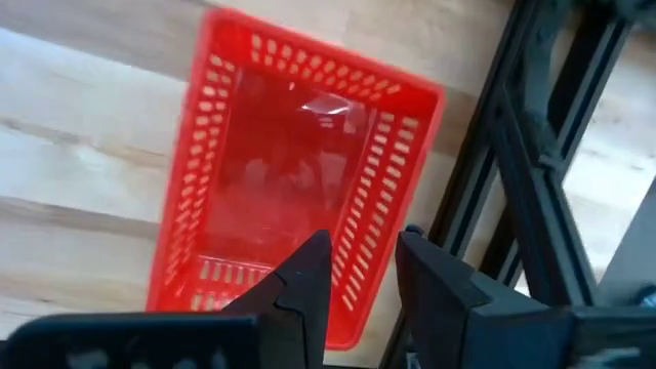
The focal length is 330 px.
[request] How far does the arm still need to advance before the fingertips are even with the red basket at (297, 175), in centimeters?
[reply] 11.2cm along the approach axis.
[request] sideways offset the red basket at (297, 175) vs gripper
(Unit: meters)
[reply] Best guess: 0.035m left.
